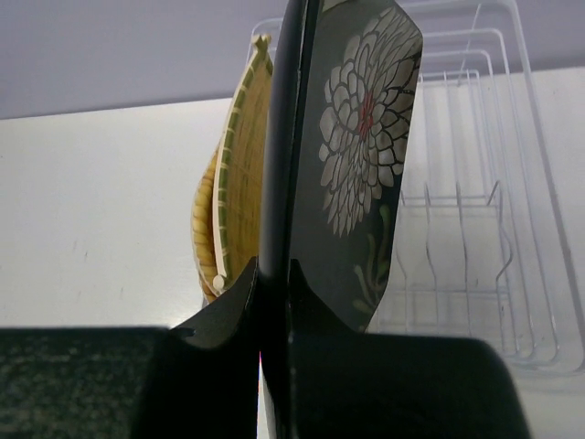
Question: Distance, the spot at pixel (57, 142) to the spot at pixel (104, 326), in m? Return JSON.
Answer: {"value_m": 0.357}

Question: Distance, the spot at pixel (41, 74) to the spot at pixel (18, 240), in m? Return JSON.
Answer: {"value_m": 0.259}

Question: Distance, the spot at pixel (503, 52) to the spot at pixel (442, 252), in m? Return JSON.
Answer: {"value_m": 0.280}

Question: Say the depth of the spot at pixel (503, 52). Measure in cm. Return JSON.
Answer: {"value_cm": 45.8}

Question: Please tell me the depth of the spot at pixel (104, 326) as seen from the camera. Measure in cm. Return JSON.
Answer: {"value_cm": 45.5}

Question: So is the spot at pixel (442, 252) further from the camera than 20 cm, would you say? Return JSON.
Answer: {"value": true}

